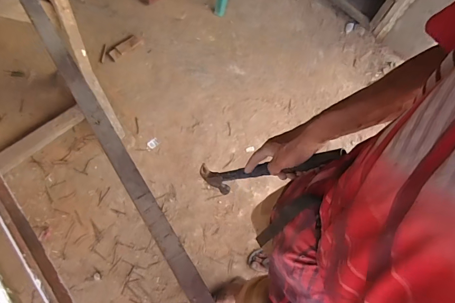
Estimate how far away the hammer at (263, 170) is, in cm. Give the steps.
Opposite edges: (199, 171), (344, 154)
Physical span parallel to the image plane ~ 29.8 cm
Span in pixels = sqrt((344 - 199)**2 + (171 - 154)**2) = 146 px
Focal length ~ 320 px
Depth = focal length * physical span / span in pixels = 320 * 29.8 / 146 = 65.3 cm
